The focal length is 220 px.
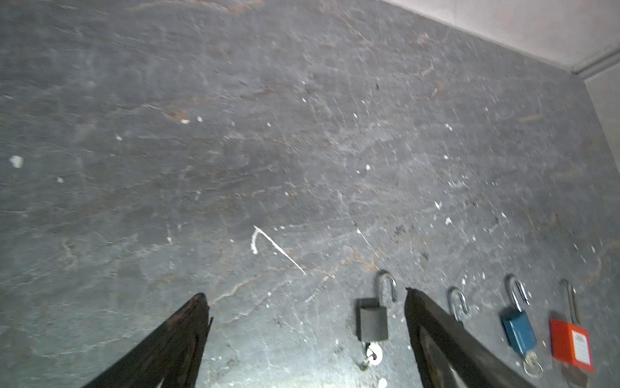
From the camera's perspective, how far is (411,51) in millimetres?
364

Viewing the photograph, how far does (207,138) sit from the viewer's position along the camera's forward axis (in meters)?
0.230

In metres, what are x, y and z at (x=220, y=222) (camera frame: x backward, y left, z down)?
(-0.213, 0.088, 0.035)

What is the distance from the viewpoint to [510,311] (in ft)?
0.946

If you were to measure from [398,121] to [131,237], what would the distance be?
33.7 cm

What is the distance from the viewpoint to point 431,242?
0.279 meters

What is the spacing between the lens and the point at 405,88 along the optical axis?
1.106 ft

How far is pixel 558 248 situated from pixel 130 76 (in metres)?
0.630

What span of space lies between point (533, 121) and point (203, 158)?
584 mm

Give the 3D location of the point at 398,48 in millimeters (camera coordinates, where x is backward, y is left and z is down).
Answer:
(-357, -147, -208)

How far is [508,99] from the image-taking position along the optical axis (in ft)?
1.351

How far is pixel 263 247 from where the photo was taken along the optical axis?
0.717 ft

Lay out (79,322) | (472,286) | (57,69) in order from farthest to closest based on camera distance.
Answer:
(472,286)
(57,69)
(79,322)

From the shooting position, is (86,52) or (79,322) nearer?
(79,322)

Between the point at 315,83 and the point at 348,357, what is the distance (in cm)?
29.7

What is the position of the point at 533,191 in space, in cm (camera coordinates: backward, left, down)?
(-36.5, -37.7, 1.3)

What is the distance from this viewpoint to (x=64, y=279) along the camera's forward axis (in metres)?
0.170

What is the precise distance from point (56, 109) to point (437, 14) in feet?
1.915

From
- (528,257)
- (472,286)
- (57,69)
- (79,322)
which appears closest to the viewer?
(79,322)

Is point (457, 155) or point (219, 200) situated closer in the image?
point (219, 200)

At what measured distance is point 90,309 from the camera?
0.170 meters

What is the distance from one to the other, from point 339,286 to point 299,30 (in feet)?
1.031

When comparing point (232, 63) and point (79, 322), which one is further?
point (232, 63)
